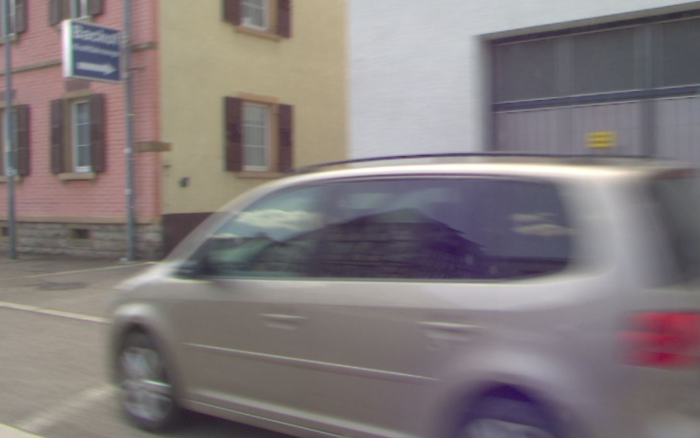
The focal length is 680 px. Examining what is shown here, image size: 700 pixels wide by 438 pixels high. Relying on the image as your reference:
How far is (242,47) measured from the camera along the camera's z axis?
15.4 m

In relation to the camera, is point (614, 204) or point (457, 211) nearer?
point (614, 204)

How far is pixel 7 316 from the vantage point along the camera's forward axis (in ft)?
30.1

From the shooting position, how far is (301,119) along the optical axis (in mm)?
16697

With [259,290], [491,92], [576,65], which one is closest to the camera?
[259,290]

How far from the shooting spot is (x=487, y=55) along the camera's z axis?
920 centimetres

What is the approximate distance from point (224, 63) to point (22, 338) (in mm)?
8534

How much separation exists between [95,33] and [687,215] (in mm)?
12592

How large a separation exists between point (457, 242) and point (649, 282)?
205 cm

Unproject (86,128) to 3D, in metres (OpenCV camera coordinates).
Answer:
(-5.73, -1.94, 15.93)

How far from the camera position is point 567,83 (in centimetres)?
849

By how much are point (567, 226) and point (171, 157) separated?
1163 centimetres

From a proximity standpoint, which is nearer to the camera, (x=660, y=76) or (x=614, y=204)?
(x=614, y=204)

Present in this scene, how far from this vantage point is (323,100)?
679 inches

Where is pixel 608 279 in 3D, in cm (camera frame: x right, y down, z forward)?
(101, 23, 254)

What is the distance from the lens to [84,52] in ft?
43.3

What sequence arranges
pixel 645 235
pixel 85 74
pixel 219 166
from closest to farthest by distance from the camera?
1. pixel 645 235
2. pixel 85 74
3. pixel 219 166

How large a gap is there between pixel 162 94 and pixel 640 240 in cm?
1253

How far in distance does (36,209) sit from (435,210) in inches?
598

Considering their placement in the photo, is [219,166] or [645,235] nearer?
[645,235]

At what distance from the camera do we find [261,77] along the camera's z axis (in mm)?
15753

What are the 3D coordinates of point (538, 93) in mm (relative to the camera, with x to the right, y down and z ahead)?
(2529, -1618, 8822)

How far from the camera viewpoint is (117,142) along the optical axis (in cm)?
1455
